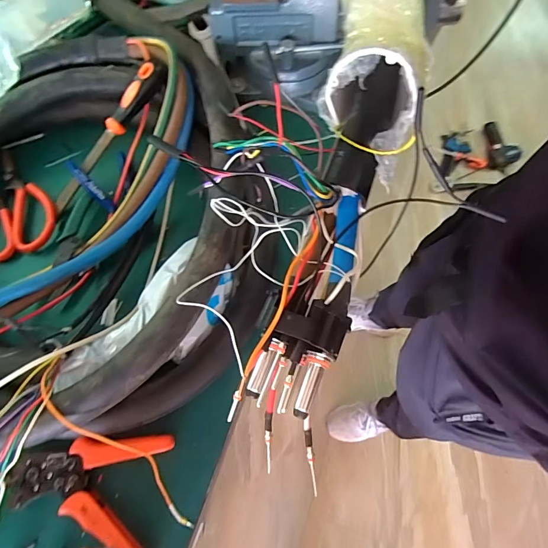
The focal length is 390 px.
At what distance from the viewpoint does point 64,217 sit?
1.797 feet

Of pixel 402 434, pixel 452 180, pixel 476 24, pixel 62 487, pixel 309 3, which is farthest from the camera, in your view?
pixel 452 180

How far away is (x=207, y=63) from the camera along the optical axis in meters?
0.527

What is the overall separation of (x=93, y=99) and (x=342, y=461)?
4.014 ft

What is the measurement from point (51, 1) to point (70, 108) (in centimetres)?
26.1

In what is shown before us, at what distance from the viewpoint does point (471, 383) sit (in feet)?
1.430

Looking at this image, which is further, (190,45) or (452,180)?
(452,180)

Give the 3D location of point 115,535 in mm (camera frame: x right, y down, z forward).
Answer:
(-162, 268, 395)

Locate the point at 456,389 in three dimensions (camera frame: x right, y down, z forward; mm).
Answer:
(228, 144, 481)

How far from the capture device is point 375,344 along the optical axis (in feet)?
4.233

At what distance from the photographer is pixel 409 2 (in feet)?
1.158

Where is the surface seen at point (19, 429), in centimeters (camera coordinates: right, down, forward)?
(-23.3, 14.3, 35.3)

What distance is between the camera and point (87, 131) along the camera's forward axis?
577mm

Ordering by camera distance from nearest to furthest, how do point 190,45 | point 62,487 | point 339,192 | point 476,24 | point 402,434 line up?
point 339,192
point 62,487
point 190,45
point 402,434
point 476,24

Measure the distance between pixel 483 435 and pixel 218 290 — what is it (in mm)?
402

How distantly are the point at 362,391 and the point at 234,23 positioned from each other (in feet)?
3.425

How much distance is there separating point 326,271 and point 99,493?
0.356 metres

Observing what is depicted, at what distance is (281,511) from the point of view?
119.7 centimetres

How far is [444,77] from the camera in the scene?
1330 mm

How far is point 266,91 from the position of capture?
0.578 m

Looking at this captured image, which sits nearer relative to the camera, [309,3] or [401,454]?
[309,3]

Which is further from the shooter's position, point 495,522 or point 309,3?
point 495,522

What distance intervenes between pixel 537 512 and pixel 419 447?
381 millimetres
